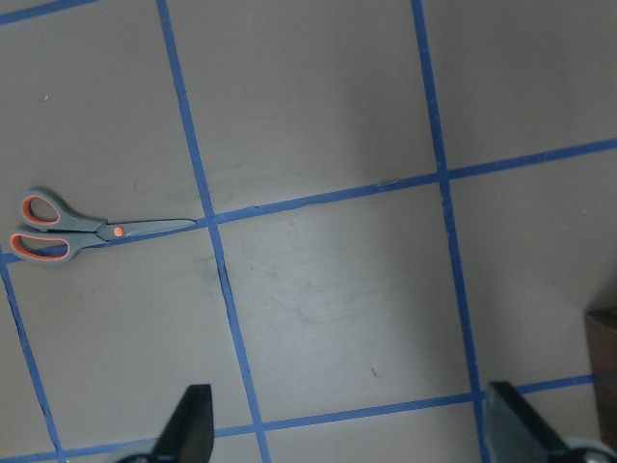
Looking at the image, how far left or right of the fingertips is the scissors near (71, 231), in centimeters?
Looks like 26.9 cm to the left.

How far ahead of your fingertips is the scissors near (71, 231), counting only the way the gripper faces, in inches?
12.6 in more.

